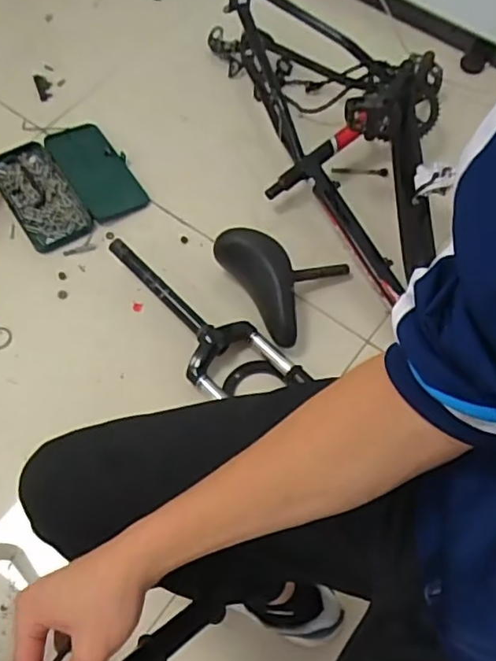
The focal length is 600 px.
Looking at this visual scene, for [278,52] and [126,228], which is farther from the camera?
[278,52]

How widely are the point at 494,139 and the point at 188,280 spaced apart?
2.738 ft

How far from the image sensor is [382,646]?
1.412 ft

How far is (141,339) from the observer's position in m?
1.035

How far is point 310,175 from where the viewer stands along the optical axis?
3.741ft

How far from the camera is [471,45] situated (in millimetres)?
1411

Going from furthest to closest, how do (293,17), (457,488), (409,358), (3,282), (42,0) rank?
(42,0), (293,17), (3,282), (457,488), (409,358)

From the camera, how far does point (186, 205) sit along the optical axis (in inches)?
46.99

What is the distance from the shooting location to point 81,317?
1.055m

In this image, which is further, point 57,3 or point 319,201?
point 57,3

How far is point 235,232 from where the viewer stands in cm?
103.1

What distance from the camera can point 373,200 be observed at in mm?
1193

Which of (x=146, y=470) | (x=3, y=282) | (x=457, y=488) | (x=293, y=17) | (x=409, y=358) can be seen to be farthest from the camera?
(x=293, y=17)

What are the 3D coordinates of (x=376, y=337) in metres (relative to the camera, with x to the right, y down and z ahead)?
(0.231, 0.013, 1.081)

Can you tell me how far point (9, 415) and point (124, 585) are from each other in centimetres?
66.6

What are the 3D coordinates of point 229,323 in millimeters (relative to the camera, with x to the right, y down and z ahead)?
(-32, -12, 1036)

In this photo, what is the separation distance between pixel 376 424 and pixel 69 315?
80.5 centimetres

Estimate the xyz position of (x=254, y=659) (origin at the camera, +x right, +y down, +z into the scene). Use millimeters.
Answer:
(9, 455, 804)

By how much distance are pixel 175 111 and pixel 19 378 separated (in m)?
0.683

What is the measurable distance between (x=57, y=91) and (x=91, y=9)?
27.5 cm

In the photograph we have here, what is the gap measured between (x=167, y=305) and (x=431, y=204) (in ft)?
1.658

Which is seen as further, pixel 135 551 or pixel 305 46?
pixel 305 46

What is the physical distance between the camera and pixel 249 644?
80.6 cm
